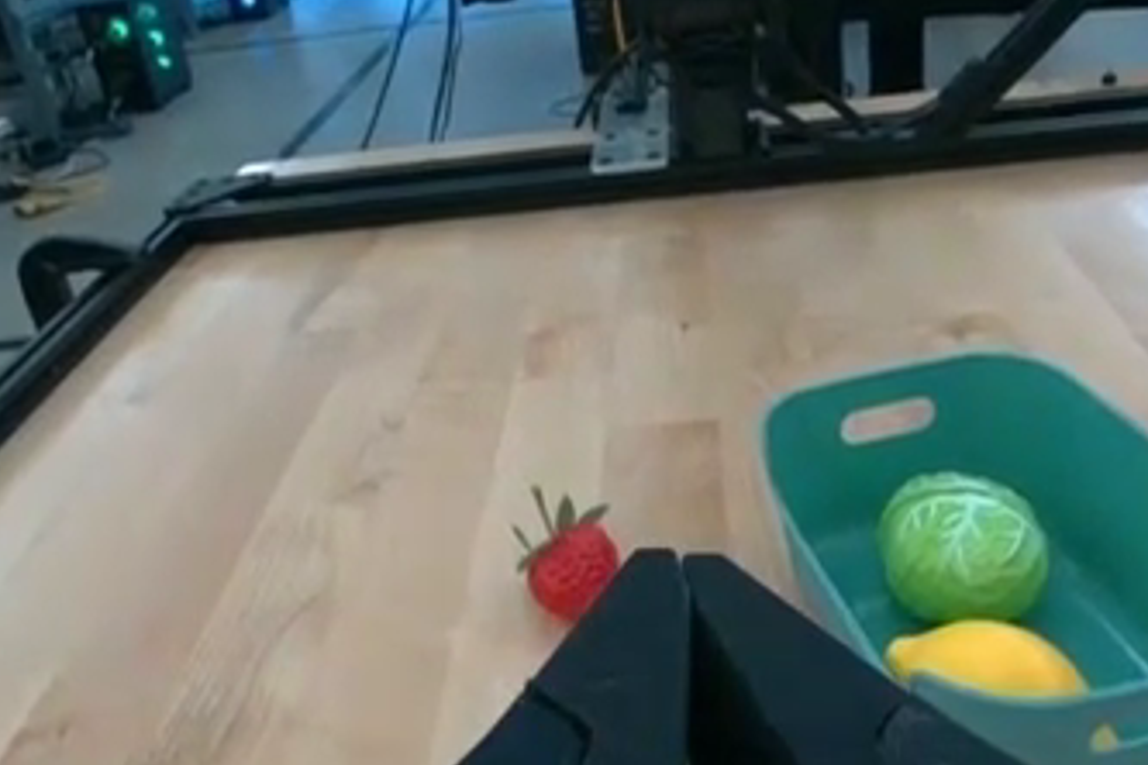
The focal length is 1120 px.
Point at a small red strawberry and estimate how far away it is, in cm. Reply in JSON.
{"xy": [567, 566], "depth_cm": 37.0}
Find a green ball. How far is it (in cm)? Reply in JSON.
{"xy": [960, 525], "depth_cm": 33.0}
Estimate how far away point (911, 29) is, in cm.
105.6
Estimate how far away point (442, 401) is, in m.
0.529
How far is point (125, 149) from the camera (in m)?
3.896
